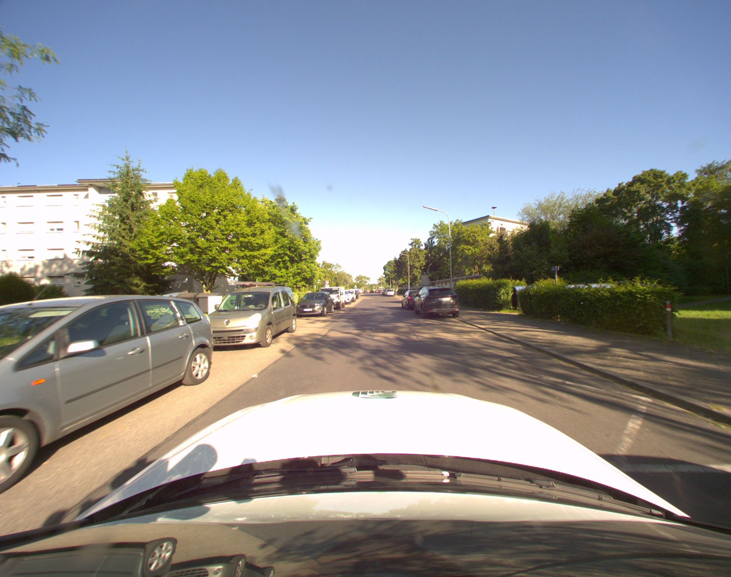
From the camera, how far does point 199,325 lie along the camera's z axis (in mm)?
4930

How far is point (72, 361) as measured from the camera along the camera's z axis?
2.82m

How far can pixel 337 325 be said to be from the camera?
12.3 meters

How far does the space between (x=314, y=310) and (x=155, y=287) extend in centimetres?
1510

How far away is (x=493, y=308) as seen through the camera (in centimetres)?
1651

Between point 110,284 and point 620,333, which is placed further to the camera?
point 110,284

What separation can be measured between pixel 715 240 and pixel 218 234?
51.4 metres

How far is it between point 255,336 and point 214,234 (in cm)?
1342

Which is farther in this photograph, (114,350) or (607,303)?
(607,303)

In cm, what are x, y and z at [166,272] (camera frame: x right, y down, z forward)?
(-1409, -97, 1889)

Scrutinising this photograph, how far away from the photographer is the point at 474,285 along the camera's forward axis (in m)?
19.3

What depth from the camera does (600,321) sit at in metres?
8.69

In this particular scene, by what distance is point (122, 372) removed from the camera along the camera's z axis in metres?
3.32

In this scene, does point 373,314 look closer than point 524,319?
No

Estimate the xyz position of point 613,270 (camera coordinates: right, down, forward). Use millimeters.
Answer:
(16192, -1076, 18211)

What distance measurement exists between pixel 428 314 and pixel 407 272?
151 ft

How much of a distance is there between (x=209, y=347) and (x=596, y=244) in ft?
71.2

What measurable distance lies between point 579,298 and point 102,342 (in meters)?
12.4

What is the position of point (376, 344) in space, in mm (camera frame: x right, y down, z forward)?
(181, 1622, 7743)

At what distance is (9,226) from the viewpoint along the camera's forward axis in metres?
27.1

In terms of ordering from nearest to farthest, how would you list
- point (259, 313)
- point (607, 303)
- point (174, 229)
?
point (259, 313)
point (607, 303)
point (174, 229)

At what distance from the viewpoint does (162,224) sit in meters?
17.8

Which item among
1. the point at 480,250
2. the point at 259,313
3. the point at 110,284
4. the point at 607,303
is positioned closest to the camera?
the point at 259,313
